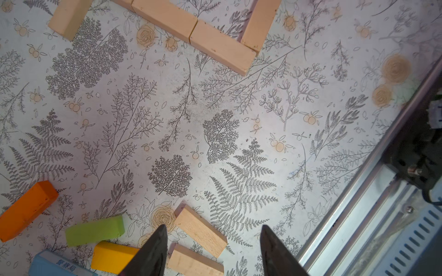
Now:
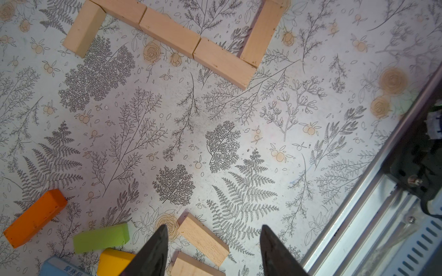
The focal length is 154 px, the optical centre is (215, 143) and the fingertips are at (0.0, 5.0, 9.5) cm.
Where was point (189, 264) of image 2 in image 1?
[186, 256]
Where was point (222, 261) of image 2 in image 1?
[219, 253]
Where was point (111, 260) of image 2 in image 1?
[106, 253]
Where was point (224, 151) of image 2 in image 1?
[222, 141]
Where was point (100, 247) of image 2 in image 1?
[93, 240]
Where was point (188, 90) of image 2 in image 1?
[185, 77]
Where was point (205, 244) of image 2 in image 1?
[202, 236]
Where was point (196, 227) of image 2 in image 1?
[194, 219]
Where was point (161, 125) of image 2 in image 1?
[156, 114]
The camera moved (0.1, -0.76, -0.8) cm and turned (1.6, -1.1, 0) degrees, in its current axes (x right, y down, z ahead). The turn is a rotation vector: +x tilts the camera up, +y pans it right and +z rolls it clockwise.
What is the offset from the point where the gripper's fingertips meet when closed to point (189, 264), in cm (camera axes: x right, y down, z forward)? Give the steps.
In image 1: (186, 256)
Lens distortion: small
With the camera's turn undone = (186, 256) rotated by (-1.6, 1.1, 0) degrees = (188, 262)
Shift in y = 262 - 264 = -2 px, too small to triangulate
Depth by eye ~ 21.4 cm
Right of the camera ~ -3.6 cm
Down from the camera ~ 15.7 cm
From the fingertips = (right, down, depth) - fingertips = (-3.6, 15.7, 21.4) - (0.0, 5.0, 9.5) = (-3.6, 10.7, 11.9) cm
Is that point where the fingertips would close? no
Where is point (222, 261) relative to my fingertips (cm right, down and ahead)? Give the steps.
In image 1: (219, 253)
Lens distortion: small
With the camera's turn undone = (219, 253) rotated by (-1.6, 1.1, 0) degrees = (222, 260)
Shift in y = 260 - 261 = -1 px, too small to triangulate
Depth by eye ~ 21.2 cm
Right of the camera ~ 1.0 cm
Down from the camera ~ 15.3 cm
From the fingertips = (right, down, depth) - fingertips = (1.0, 15.3, 21.2) - (0.0, 5.0, 9.5) = (1.0, 10.3, 11.7) cm
Is that point where the fingertips would close? no
